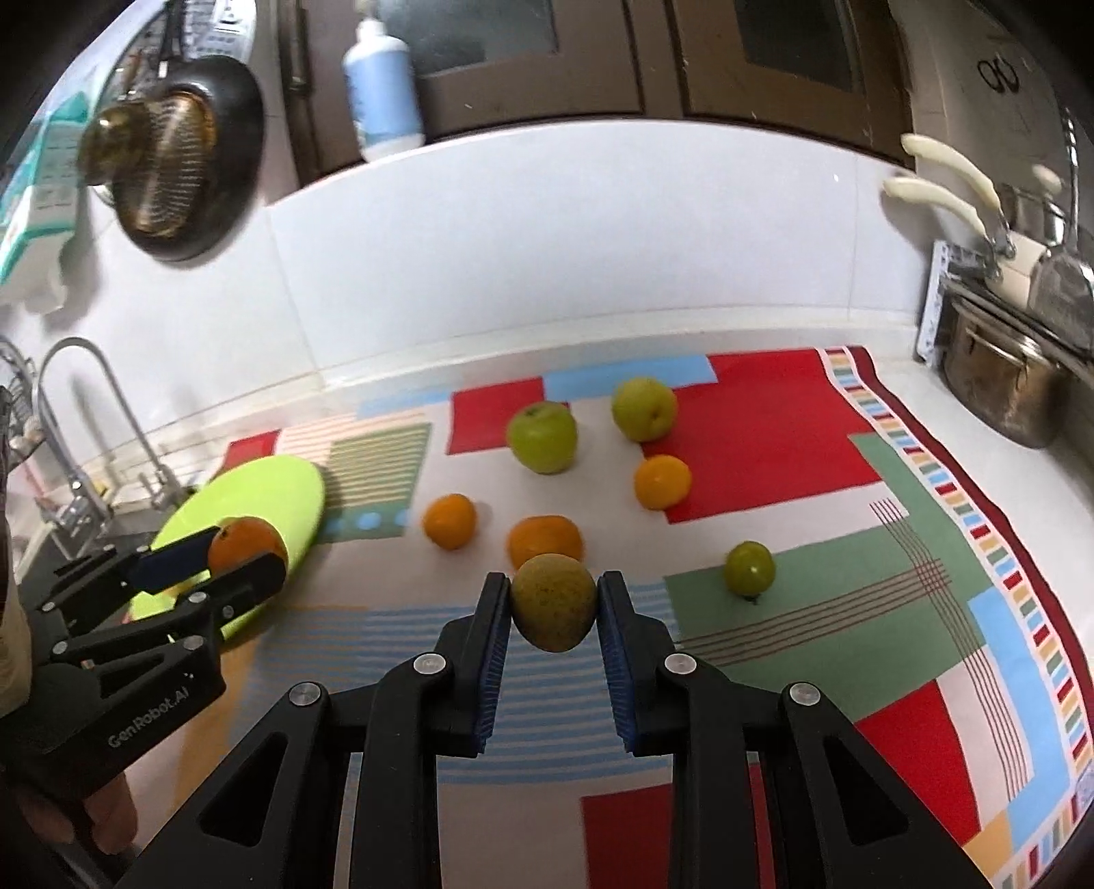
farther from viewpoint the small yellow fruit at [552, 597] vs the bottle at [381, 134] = bottle
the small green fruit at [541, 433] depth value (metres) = 0.277
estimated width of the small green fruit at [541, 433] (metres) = 0.049
